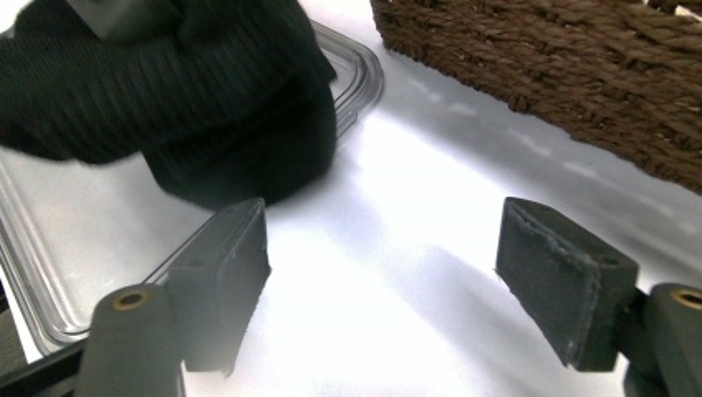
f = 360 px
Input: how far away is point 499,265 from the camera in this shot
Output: 9.4 cm
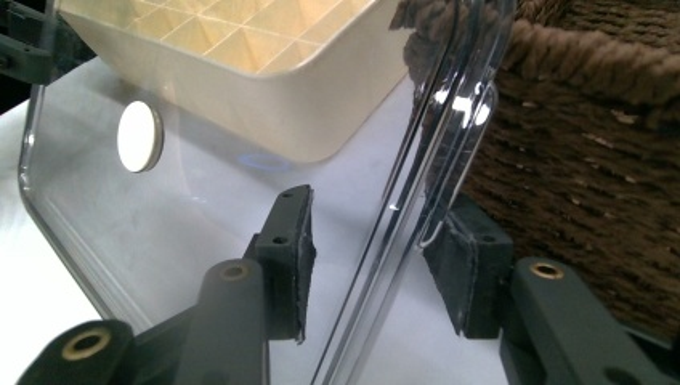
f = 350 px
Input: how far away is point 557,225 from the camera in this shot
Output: 12.7 cm
